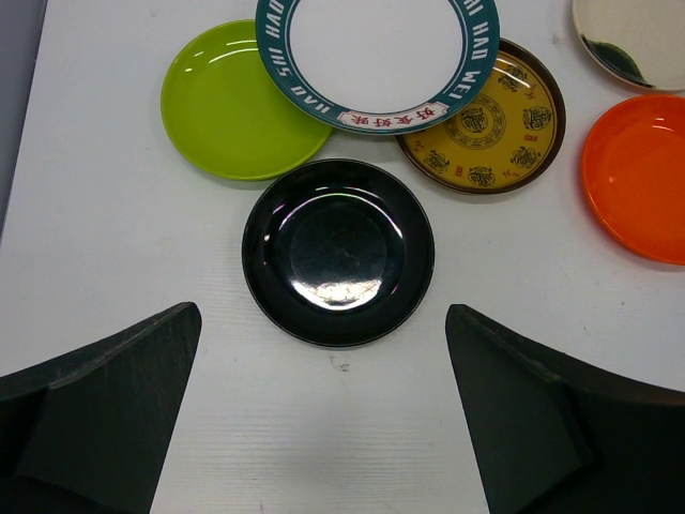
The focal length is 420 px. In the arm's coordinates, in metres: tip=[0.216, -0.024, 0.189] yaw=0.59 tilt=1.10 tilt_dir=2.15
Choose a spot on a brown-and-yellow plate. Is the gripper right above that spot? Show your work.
Brown-and-yellow plate: pixel (492, 135)
Spot straight below the gripper: (326, 334)
Gap right in the image ~ 0.143 m
Gap up in the image ~ 0.170 m
Image right, in the arm's axes = (cos(yaw), sin(yaw)) = (cos(0.59), sin(0.59)) = (0.831, 0.556)
Image up, in the arm's axes = (-sin(yaw), cos(yaw)) = (-0.556, 0.831)
Move = gap right * image right + gap up * image up = 0.143 * (0.831, 0.556) + 0.170 * (-0.556, 0.831) = (0.024, 0.221) m
Target = tip + move = (0.216, -0.024) + (0.024, 0.221) = (0.240, 0.197) m
Length of the move = sqrt(0.024**2 + 0.221**2) = 0.222 m
Lined up (within 0.02 m)? 0.222 >= 0.02, so no
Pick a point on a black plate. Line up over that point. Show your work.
Black plate: pixel (337, 253)
Spot straight below the gripper: (326, 334)
Gap right in the image ~ 0.008 m
Gap up in the image ~ 0.064 m
Image right, in the arm's axes = (cos(yaw), sin(yaw)) = (cos(0.59), sin(0.59)) = (0.831, 0.556)
Image up, in the arm's axes = (-sin(yaw), cos(yaw)) = (-0.556, 0.831)
Move = gap right * image right + gap up * image up = 0.008 * (0.831, 0.556) + 0.064 * (-0.556, 0.831) = (-0.029, 0.058) m
Target = tip + move = (0.216, -0.024) + (-0.029, 0.058) = (0.187, 0.034) m
Length of the move = sqrt((-0.029)**2 + 0.058**2) = 0.065 m
Lined up before the move (within 0.02 m)? 0.065 >= 0.02, so no
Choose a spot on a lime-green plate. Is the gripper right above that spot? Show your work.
Lime-green plate: pixel (230, 108)
Spot straight below the gripper: (326, 334)
Gap right in the image ~ -0.085 m
Gap up in the image ~ 0.193 m
Image right, in the arm's axes = (cos(yaw), sin(yaw)) = (cos(0.59), sin(0.59)) = (0.831, 0.556)
Image up, in the arm's axes = (-sin(yaw), cos(yaw)) = (-0.556, 0.831)
Move = gap right * image right + gap up * image up = -0.085 * (0.831, 0.556) + 0.193 * (-0.556, 0.831) = (-0.178, 0.113) m
Target = tip + move = (0.216, -0.024) + (-0.178, 0.113) = (0.038, 0.089) m
Length of the move = sqrt((-0.178)**2 + 0.113**2) = 0.211 m
Lined up (within 0.02 m)? 0.211 >= 0.02, so no
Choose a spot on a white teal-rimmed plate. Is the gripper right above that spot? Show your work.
White teal-rimmed plate: pixel (374, 54)
Spot straight below the gripper: (326, 334)
Gap right in the image ~ 0.038 m
Gap up in the image ~ 0.232 m
Image right, in the arm's axes = (cos(yaw), sin(yaw)) = (cos(0.59), sin(0.59)) = (0.831, 0.556)
Image up, in the arm's axes = (-sin(yaw), cos(yaw)) = (-0.556, 0.831)
Move = gap right * image right + gap up * image up = 0.038 * (0.831, 0.556) + 0.232 * (-0.556, 0.831) = (-0.097, 0.214) m
Target = tip + move = (0.216, -0.024) + (-0.097, 0.214) = (0.119, 0.190) m
Length of the move = sqrt((-0.097)**2 + 0.214**2) = 0.235 m
Lined up (within 0.02 m)? 0.235 >= 0.02, so no
